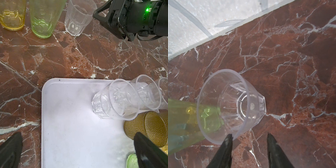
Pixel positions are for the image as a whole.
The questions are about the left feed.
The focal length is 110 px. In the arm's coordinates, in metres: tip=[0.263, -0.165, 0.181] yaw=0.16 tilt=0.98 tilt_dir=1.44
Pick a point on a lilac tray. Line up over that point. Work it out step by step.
Lilac tray: pixel (75, 123)
Spot straight below the gripper: (46, 136)
Gap right in the picture ≈ 0.066 m
Gap up in the picture ≈ 0.026 m
Picture right, in the arm's axes = (cos(yaw), sin(yaw)) = (cos(0.16), sin(0.16)) = (0.987, 0.159)
Picture up, in the arm's axes = (-sin(yaw), cos(yaw)) = (-0.159, 0.987)
Move = gap right * picture right + gap up * picture up = 0.066 * (0.987, 0.159) + 0.026 * (-0.159, 0.987) = (0.061, 0.036) m
Goal = tip + move = (0.263, -0.165) + (0.061, 0.036) = (0.324, -0.129) m
Length of the move = sqrt(0.061^2 + 0.036^2) = 0.071 m
Already lined up (within 0.02 m)? 0.071 >= 0.02, so no
